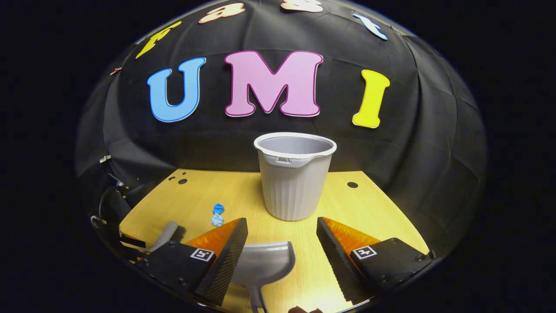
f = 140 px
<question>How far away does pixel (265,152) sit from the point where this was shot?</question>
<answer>It's roughly 30.5 centimeters from the lens.</answer>
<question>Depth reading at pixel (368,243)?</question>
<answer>I'd estimate 7.3 centimeters.</answer>
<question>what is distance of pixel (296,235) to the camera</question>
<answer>34.5 centimeters or so.</answer>
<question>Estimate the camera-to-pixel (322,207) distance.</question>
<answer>Roughly 44.3 centimeters.</answer>
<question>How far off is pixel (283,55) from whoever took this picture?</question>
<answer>Roughly 39.1 centimeters from the viewpoint.</answer>
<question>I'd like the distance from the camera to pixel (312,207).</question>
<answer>It's 38.7 centimeters away.</answer>
